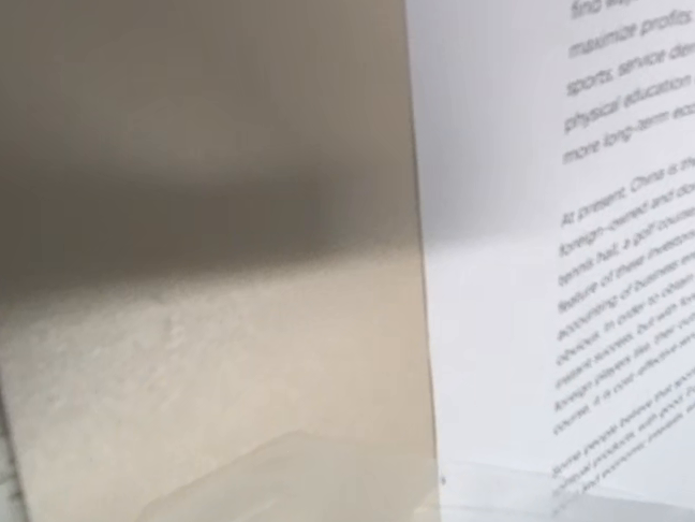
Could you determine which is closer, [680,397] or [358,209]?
[358,209]

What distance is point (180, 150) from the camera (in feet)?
0.290

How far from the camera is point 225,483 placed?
114 mm

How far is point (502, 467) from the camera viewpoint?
155 mm

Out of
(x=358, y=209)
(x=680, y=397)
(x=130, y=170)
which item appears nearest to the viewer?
(x=130, y=170)

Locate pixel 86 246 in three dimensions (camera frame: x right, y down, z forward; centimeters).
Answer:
(-3.1, -0.2, 8.7)

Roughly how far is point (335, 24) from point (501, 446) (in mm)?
93

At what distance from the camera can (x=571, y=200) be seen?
0.432ft

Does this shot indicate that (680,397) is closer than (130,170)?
No

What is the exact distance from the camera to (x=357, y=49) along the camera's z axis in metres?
0.096

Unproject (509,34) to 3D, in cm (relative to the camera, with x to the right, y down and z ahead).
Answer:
(2.5, -3.2, 10.8)

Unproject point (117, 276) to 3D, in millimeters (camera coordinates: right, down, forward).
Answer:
(-29, 1, 90)

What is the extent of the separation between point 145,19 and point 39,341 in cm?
3.8

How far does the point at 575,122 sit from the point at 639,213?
3.0cm

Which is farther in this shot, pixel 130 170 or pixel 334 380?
pixel 334 380

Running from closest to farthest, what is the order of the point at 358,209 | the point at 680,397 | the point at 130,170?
the point at 130,170 < the point at 358,209 < the point at 680,397

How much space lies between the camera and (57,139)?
0.262 ft

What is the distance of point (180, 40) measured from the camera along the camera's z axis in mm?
83

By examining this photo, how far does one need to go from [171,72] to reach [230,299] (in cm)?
3.1

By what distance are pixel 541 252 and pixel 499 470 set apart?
1.85 inches

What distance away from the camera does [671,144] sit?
138 mm

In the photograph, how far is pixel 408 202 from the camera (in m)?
0.112
